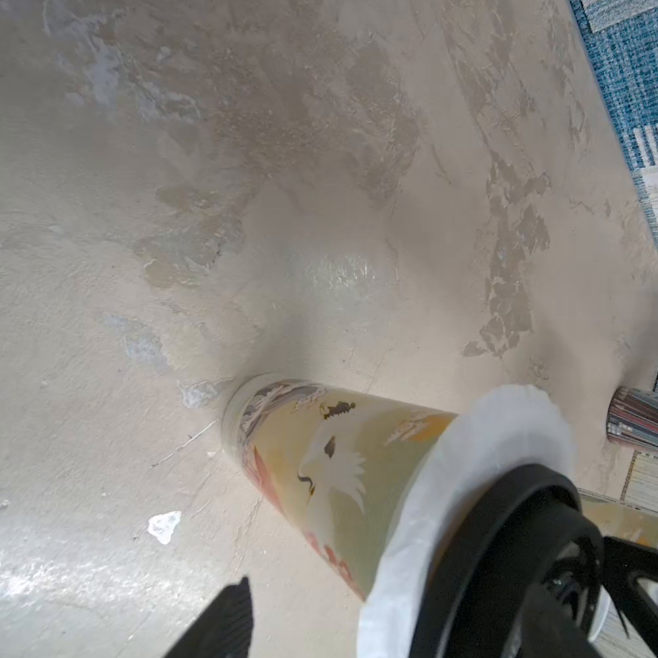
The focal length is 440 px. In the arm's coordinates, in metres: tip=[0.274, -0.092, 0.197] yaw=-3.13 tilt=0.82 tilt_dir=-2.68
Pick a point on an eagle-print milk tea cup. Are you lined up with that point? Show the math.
Eagle-print milk tea cup: pixel (337, 472)
Where the gripper would land if lowered vertically: (141, 428)
Gap right in the picture ≈ 0.031 m
Gap up in the picture ≈ 0.004 m
Picture right, in the arm's axes = (cos(yaw), sin(yaw)) = (cos(-3.13), sin(-3.13)) = (-1.000, -0.012)
Picture up, in the arm's axes = (-sin(yaw), cos(yaw)) = (0.012, -1.000)
Move = gap right × picture right + gap up × picture up = 0.031 × (-1.000, -0.012) + 0.004 × (0.012, -1.000) = (-0.031, -0.004) m
New position = tip + move = (0.274, -0.092) + (-0.031, -0.004) = (0.243, -0.096) m
Distance to move = √((-0.031)² + (-0.004)²) = 0.031 m
Lined up (within 0.02 m)? 0.031 ≥ 0.02, so no
